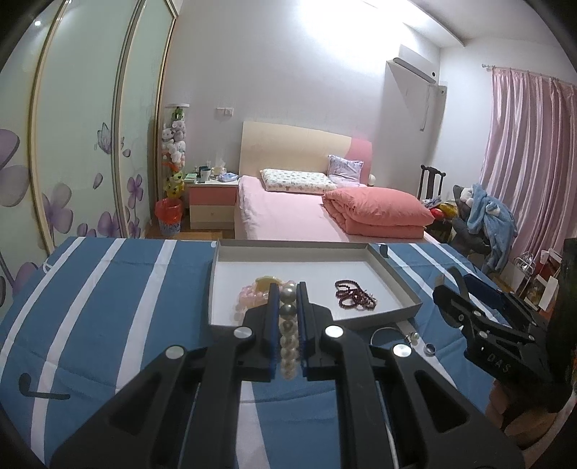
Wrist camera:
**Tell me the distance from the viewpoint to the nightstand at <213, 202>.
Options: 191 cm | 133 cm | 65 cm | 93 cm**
191 cm

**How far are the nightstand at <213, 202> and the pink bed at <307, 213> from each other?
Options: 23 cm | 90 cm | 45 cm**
90 cm

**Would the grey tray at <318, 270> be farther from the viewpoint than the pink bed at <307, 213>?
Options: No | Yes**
No

